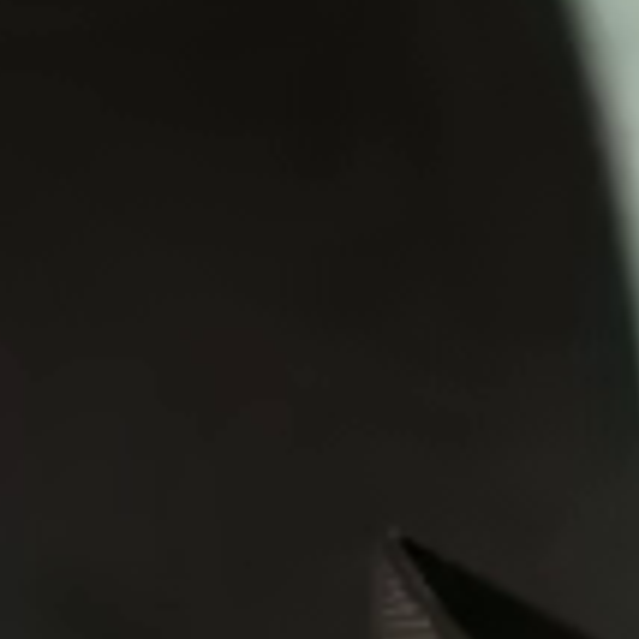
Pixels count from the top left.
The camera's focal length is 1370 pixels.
**Question:** i need the depth for the point at (146, 104)
[A] 8.7 inches
[B] 13.7 inches
**Answer:** A

**Question:** Depth estimate for the point at (277, 421), please.
[A] 6.1 inches
[B] 4.1 inches
[C] 2.8 inches
[D] 9.1 inches
**Answer:** D

**Question:** Does the point at (564, 164) lie beyond 3 inches of the camera?
[A] Yes
[B] No
**Answer:** A

**Question:** If you stretched a string from the point at (343, 403) straight to the point at (403, 8), how long would it be?
[A] 2.5 inches
[B] 1.7 inches
**Answer:** A

**Question:** The point at (403, 8) is how far from the camera?
[A] 11.9 inches
[B] 7.7 inches
**Answer:** B

**Question:** How far from the camera would you say the point at (385, 606) is?
[A] 7.6 inches
[B] 11.4 inches
**Answer:** A

**Question:** the camera and the point at (343, 295) less than 5.1 inches apart?
[A] No
[B] Yes
**Answer:** A

